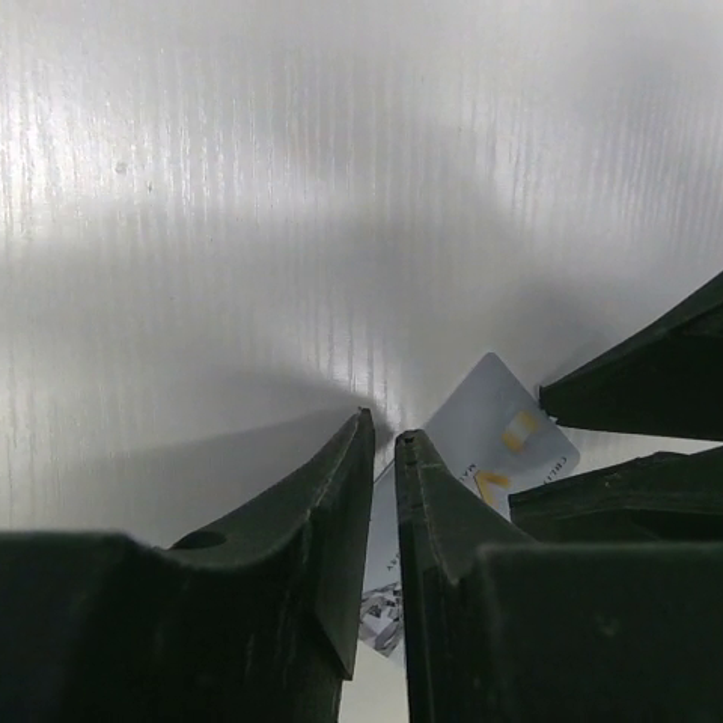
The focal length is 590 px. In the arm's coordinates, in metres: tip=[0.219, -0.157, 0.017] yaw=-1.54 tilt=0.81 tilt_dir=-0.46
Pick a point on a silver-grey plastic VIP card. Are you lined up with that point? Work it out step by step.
Silver-grey plastic VIP card: at (491, 433)
Spot straight below the gripper: (375, 441)
Error right in the picture ≈ 0.038 m
Error up in the picture ≈ -0.004 m
Picture right, in the arm's axes = (cos(yaw), sin(yaw)) = (cos(-1.54), sin(-1.54)) = (0.031, -1.000)
Picture up, in the arm's axes = (-sin(yaw), cos(yaw)) = (1.000, 0.031)
Move = error right × picture right + error up × picture up = 0.038 × (0.031, -1.000) + (-0.004) × (1.000, 0.031) = (-0.003, -0.038) m
New position = tip + move = (0.219, -0.157) + (-0.003, -0.038) = (0.216, -0.195) m
Distance to move = √((-0.003)² + (-0.038)²) = 0.038 m
Lined up (within 0.02 m)? 0.038 ≥ 0.02, so no
